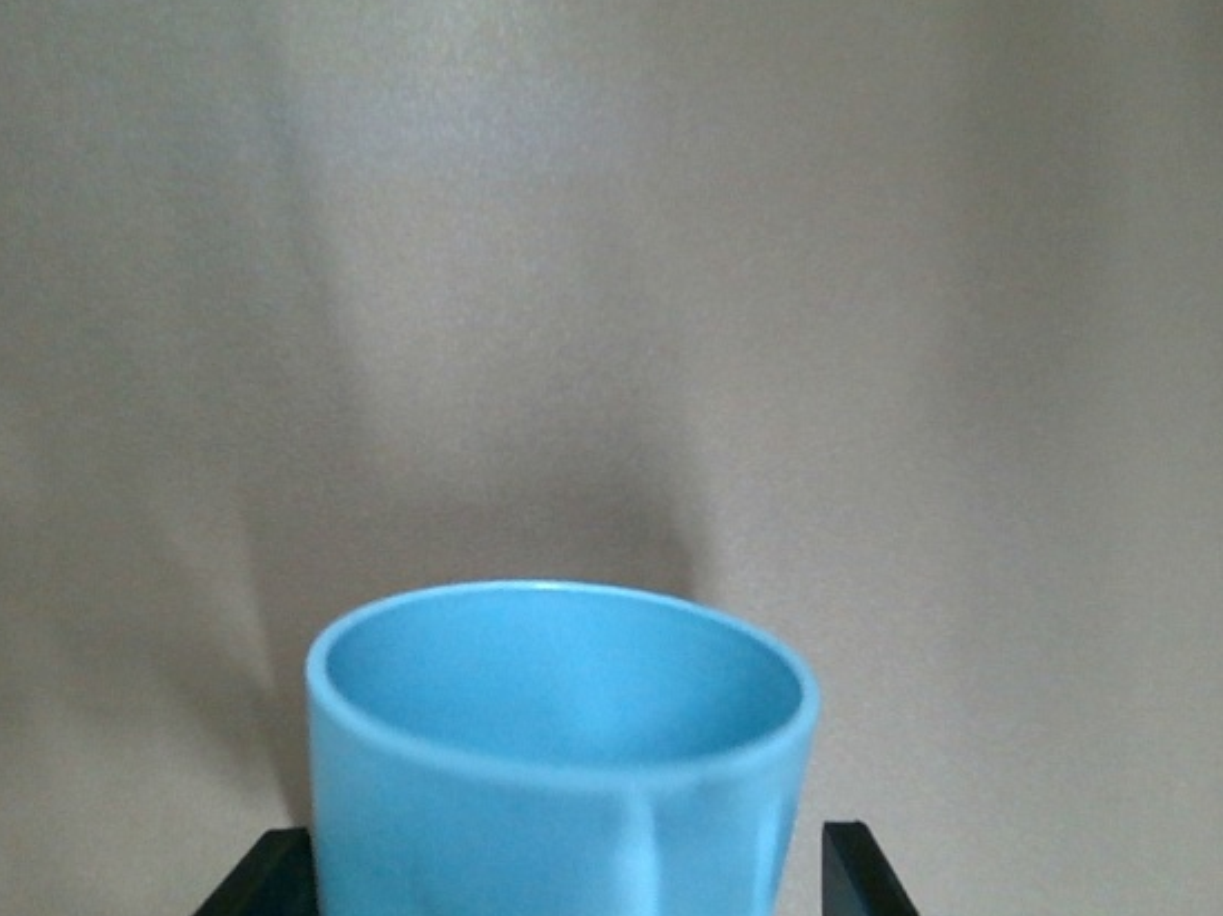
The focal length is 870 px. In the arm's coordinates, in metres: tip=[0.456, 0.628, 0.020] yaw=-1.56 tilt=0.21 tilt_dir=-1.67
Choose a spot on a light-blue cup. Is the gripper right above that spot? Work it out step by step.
Light-blue cup: pixel (555, 852)
Where the gripper would land: (570, 841)
Offset right in the image: about -0.010 m
Offset up in the image: about 0.025 m
Image right, in the arm's axes = (cos(yaw), sin(yaw)) = (cos(-1.56), sin(-1.56)) = (0.011, -1.000)
Image up, in the arm's axes = (-sin(yaw), cos(yaw)) = (1.000, 0.011)
Move = offset right * image right + offset up * image up = -0.010 * (0.011, -1.000) + 0.025 * (1.000, 0.011) = (0.025, 0.010) m
New position = tip + move = (0.456, 0.628) + (0.025, 0.010) = (0.481, 0.638) m
Length of the move = sqrt(0.025^2 + 0.010^2) = 0.027 m
Lined up (within 0.02 m)? 0.027 >= 0.02, so no
